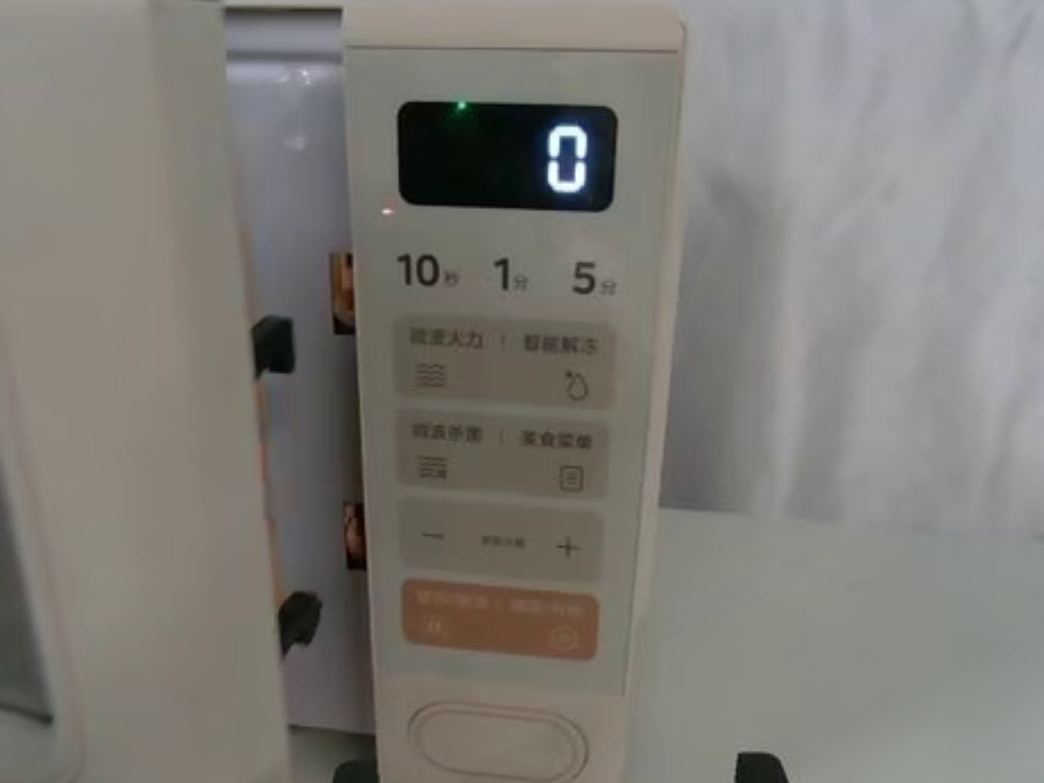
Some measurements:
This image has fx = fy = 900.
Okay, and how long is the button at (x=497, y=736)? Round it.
6 centimeters.
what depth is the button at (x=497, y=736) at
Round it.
28 centimeters.
